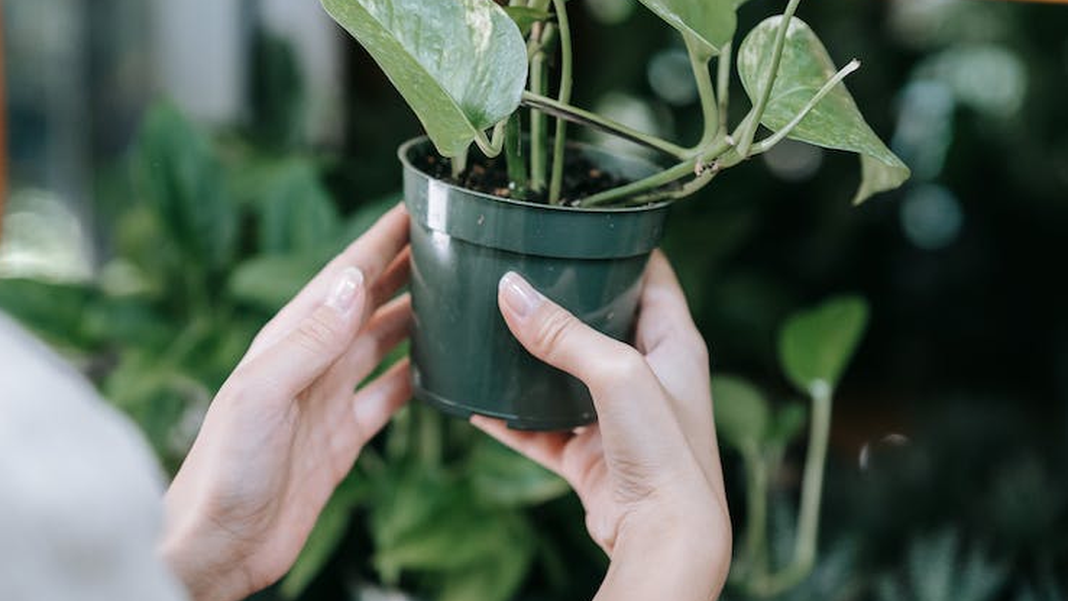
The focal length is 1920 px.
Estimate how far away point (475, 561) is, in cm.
103.7
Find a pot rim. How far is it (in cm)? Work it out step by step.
Pixel: (521, 202)
Endpoints: (400, 161), (669, 204)
Span in the image = √((669 − 400)² + (204 − 161)²) = 272 px
Real span ≈ 11.3 cm
Distance = focal length × real span / span in the image = 1920 × 11.3 / 272 = 79.8 cm
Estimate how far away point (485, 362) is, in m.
0.785
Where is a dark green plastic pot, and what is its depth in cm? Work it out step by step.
Pixel: (543, 259)
Endpoints: (427, 401), (621, 155)
Span in the image = √((621 − 427)² + (401 − 155)²) = 313 px
Real span ≈ 12.7 cm
Distance = focal length × real span / span in the image = 1920 × 12.7 / 313 = 77.9 cm
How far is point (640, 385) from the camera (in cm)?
73.9
